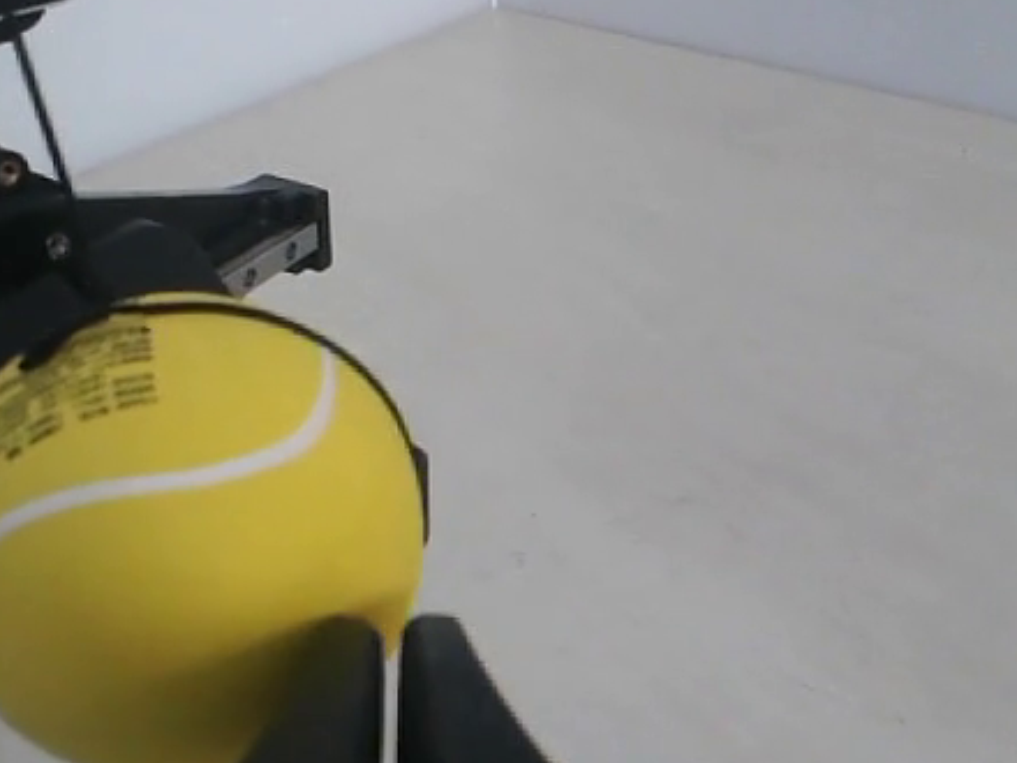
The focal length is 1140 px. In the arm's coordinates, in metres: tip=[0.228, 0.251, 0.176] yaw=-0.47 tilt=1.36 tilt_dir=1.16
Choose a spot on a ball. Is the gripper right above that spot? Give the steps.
Ball: at (174, 530)
Where the gripper would land: below the image
Error right in the image ≈ -0.017 m
Error up in the image ≈ 0.005 m
Image right, in the arm's axes = (cos(yaw), sin(yaw)) = (cos(-0.47), sin(-0.47)) = (0.892, -0.453)
Image up, in the arm's axes = (-sin(yaw), cos(yaw)) = (0.453, 0.892)
Move = error right * image right + error up * image up = -0.017 * (0.892, -0.453) + 0.005 * (0.453, 0.892) = (-0.013, 0.012) m
Target = tip + move = (0.228, 0.251) + (-0.013, 0.012) = (0.215, 0.263) m
Distance to move = sqrt((-0.013)^2 + 0.012^2) = 0.018 m
Lined up (within 0.02 m)? 0.018 < 0.02, so yes
